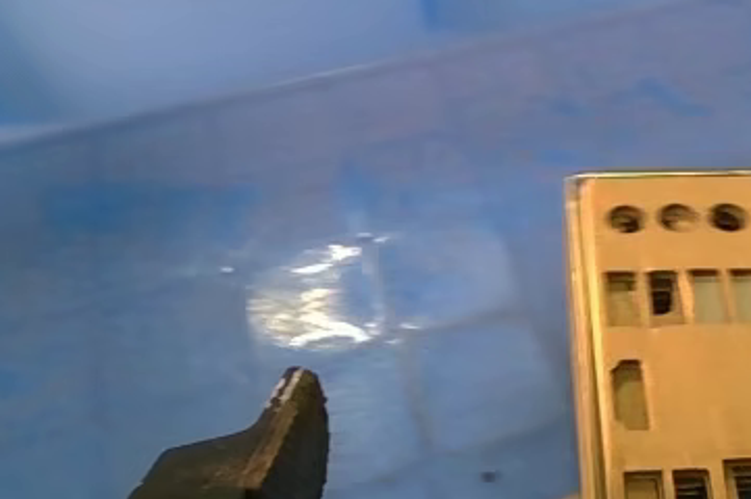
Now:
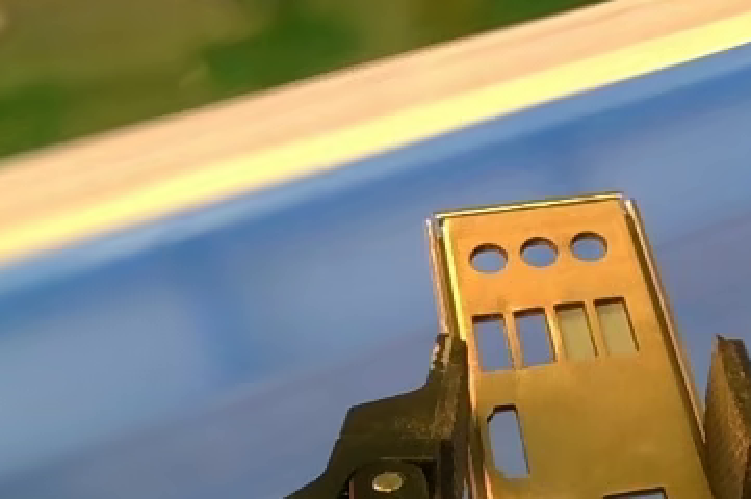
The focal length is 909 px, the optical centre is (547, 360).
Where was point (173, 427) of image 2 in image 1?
[400, 60]
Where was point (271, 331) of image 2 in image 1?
out of view
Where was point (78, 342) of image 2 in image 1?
out of view
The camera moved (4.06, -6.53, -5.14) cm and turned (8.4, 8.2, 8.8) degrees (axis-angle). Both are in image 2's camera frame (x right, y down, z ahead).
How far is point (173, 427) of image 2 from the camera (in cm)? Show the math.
Match in image 1: (400, 60)
Lens distortion: small
With the camera's turn undone = (400, 60) rotated by (-8.4, -8.2, -8.8) degrees = (236, 229)
Parallax in y = 229 − 427 = -198 px
Pixels from centre = 229 − 360 = -131 px
Depth = (focal length × move down − pixels from centre × move ahead) / parallax = (909 × (-6.53) − (-131) × (-5.14)) / (-198) = (-5935.77 − 673.34) / (-198) = -6609.11 / (-198) = 33.4 cm
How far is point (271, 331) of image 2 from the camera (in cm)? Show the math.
Match in image 1: out of view, so can't triangulate
Depth by eye ≈ 33.1 cm
